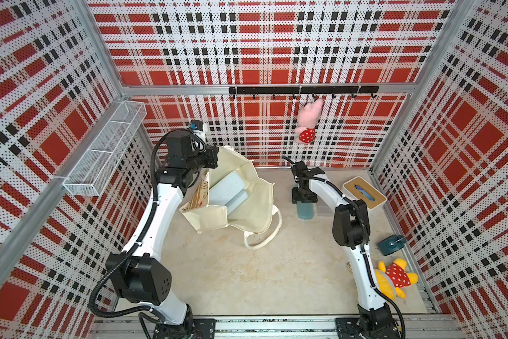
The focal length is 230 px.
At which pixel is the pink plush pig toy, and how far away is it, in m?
(305, 132), 0.997 m
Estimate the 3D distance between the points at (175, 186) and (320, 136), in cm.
83.8
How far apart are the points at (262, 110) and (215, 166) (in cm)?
45.6
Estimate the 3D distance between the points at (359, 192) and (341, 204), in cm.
47.0
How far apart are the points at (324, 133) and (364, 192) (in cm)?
34.7
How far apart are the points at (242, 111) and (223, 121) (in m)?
0.109
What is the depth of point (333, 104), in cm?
99.3
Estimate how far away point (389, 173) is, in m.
1.157
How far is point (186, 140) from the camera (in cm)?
59.2
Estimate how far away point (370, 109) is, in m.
1.011
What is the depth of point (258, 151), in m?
1.220
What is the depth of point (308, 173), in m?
0.821
